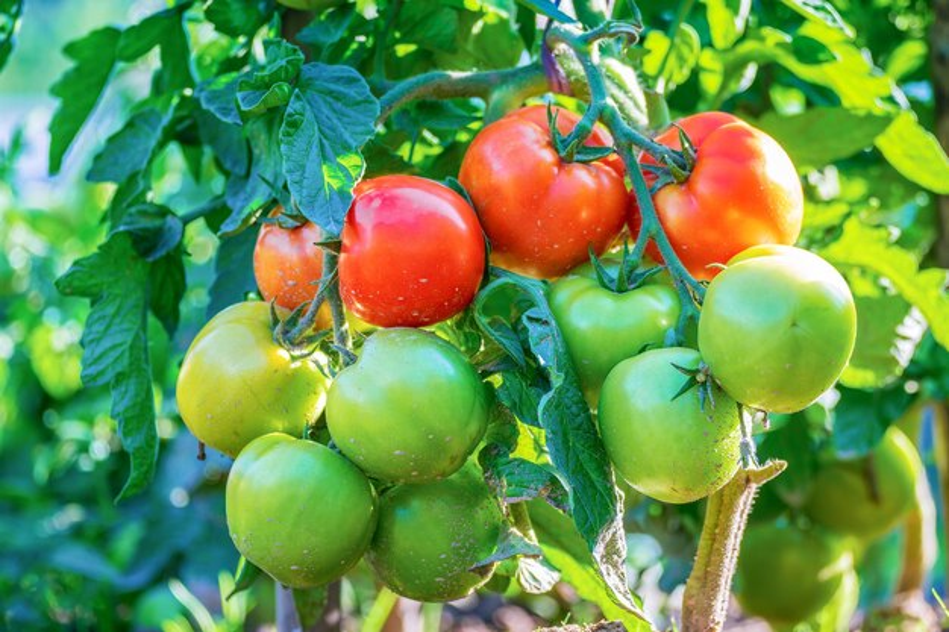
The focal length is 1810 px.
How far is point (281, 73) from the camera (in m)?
0.815
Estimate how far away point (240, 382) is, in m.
0.788
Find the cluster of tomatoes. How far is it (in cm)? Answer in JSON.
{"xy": [446, 397], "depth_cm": 73.7}
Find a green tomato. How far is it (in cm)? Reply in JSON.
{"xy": [776, 328], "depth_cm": 69.0}
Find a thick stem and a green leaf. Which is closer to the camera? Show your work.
Thick stem: at (458, 85), depth: about 89.7 cm
Green leaf: at (569, 429), depth: about 72.8 cm
Depths: 72.8 < 89.7
Closer to the camera: green leaf
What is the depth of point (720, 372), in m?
0.702
